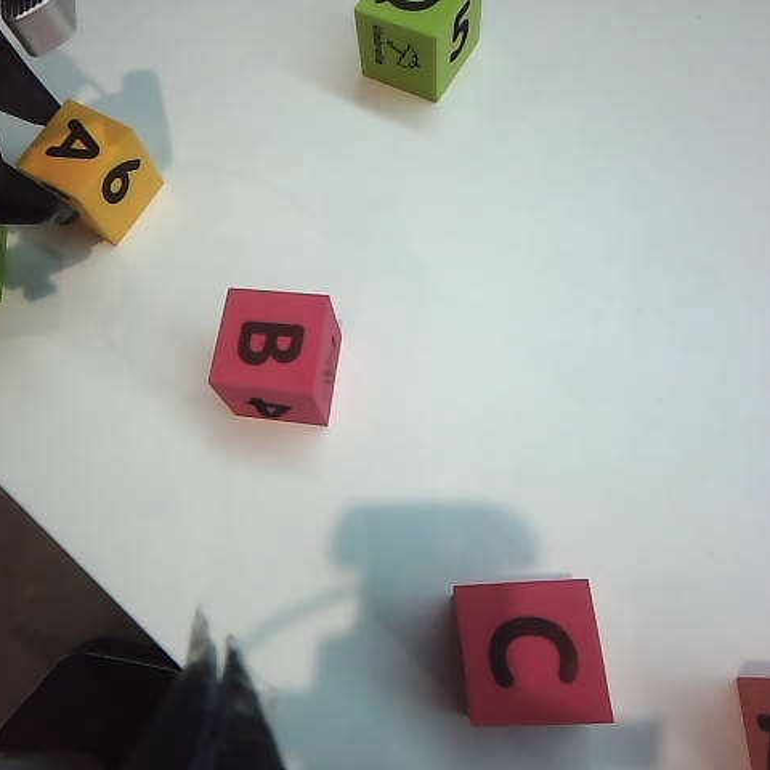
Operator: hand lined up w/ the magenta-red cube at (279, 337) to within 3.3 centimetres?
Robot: No
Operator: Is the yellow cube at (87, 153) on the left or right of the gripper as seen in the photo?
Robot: left
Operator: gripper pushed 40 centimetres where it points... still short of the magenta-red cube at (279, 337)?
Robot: No
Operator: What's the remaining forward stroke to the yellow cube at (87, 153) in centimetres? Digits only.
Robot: 34.3
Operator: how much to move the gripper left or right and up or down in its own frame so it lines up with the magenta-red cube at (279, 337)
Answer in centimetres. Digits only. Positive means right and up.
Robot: (0.1, -7.9)
